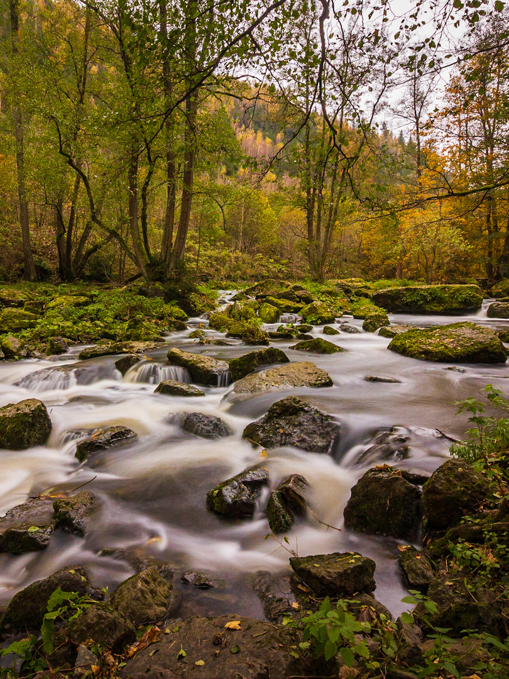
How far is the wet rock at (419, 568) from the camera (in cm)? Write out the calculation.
Edge pixels: (408, 545), (425, 592)
Physical size ≈ 37.4 cm
Size in pixels = √((425 − 408)² + (592 − 545)²) = 50 px
Focal length ≈ 400 px
Distance from the camera = focal length × physical size / size in pixels = 400 × 37.4 / 50 = 299.2 cm
